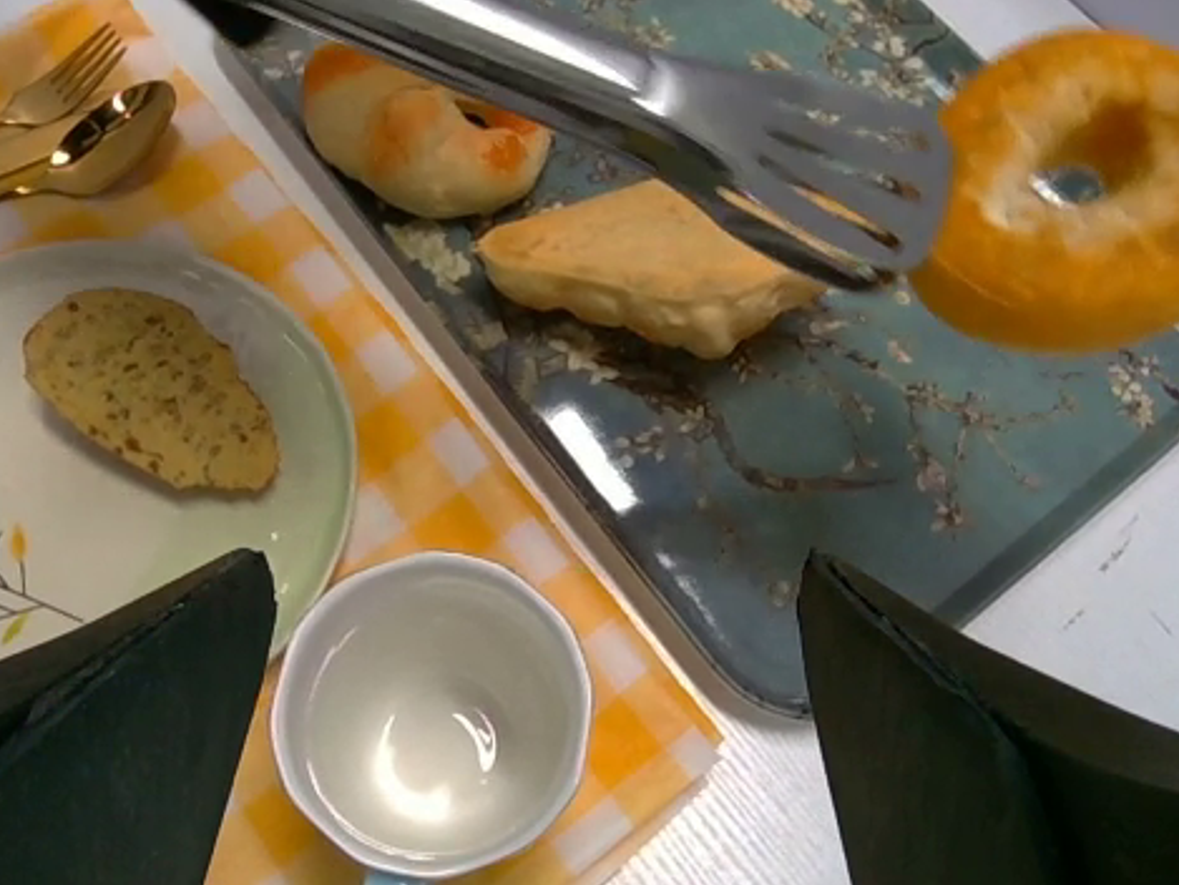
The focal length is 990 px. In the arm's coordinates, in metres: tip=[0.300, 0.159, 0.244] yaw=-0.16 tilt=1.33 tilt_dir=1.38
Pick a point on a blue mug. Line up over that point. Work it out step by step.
Blue mug: at (433, 702)
Spot straight below the gripper: (492, 773)
Gap right in the image: about -0.021 m
Gap up in the image: about 0.024 m
Image right, in the arm's axes = (cos(yaw), sin(yaw)) = (cos(-0.16), sin(-0.16)) = (0.987, -0.159)
Image up, in the arm's axes = (-sin(yaw), cos(yaw)) = (0.159, 0.987)
Move = gap right * image right + gap up * image up = -0.021 * (0.987, -0.159) + 0.024 * (0.159, 0.987) = (-0.017, 0.027) m
New position = tip + move = (0.300, 0.159) + (-0.017, 0.027) = (0.283, 0.186) m
Length of the move = sqrt((-0.017)^2 + 0.027^2) = 0.032 m
Lined up to begin with (within 0.02 m)? 0.032 >= 0.02, so no
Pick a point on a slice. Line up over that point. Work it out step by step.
Slice: at (119, 363)
Spot straight below the gripper: (492, 773)
Gap right in the image: about -0.144 m
Gap up in the image: about 0.140 m
Image right, in the arm's axes = (cos(yaw), sin(yaw)) = (cos(-0.16), sin(-0.16)) = (0.987, -0.159)
Image up, in the arm's axes = (-sin(yaw), cos(yaw)) = (0.159, 0.987)
Move = gap right * image right + gap up * image up = -0.144 * (0.987, -0.159) + 0.140 * (0.159, 0.987) = (-0.120, 0.161) m
New position = tip + move = (0.300, 0.159) + (-0.120, 0.161) = (0.180, 0.320) m
Length of the move = sqrt((-0.120)^2 + 0.161^2) = 0.201 m
Lined up to begin with (within 0.02 m)? 0.201 >= 0.02, so no
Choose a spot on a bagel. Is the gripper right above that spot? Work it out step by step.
Bagel: at (388, 126)
Spot straight below the gripper: (492, 773)
Gap right in the image: about -0.055 m
Gap up in the image: about 0.251 m
Image right, in the arm's axes = (cos(yaw), sin(yaw)) = (cos(-0.16), sin(-0.16)) = (0.987, -0.159)
Image up, in the arm's axes = (-sin(yaw), cos(yaw)) = (0.159, 0.987)
Move = gap right * image right + gap up * image up = -0.055 * (0.987, -0.159) + 0.251 * (0.159, 0.987) = (-0.014, 0.256) m
New position = tip + move = (0.300, 0.159) + (-0.014, 0.256) = (0.286, 0.415) m
Length of the move = sqrt((-0.014)^2 + 0.256^2) = 0.256 m
Lined up (within 0.02 m)? 0.256 >= 0.02, so no
